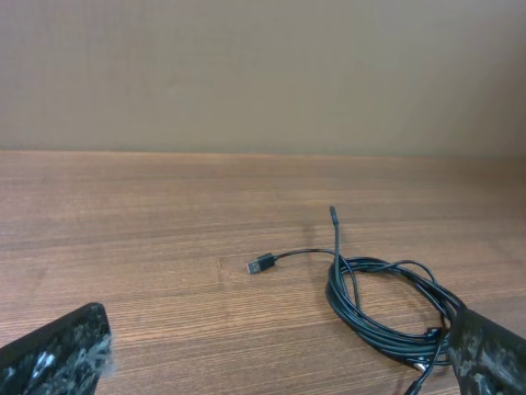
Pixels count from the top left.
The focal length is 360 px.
jaw tips to the small plug at x=263, y=262 forward along the gripper's axis	9.2 inches
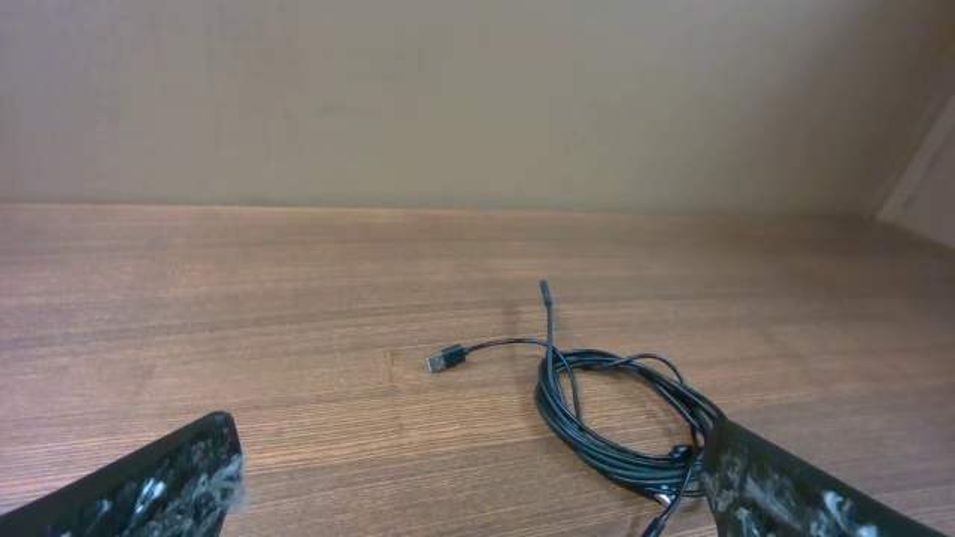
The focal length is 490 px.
jaw tips to the small plug at x=449, y=357 forward along the gripper's axis	9.1 inches
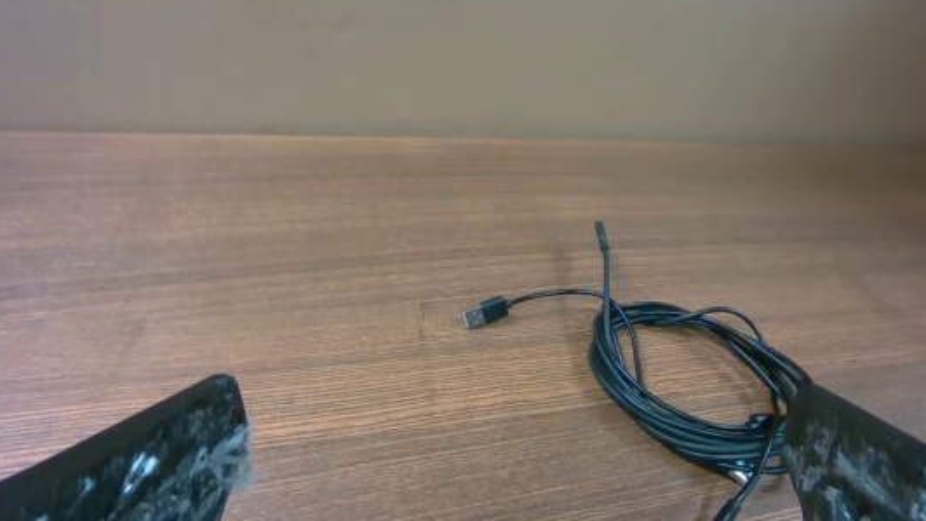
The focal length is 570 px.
jaw tips to the small plug at x=489, y=311 forward along the gripper's axis	9.1 inches
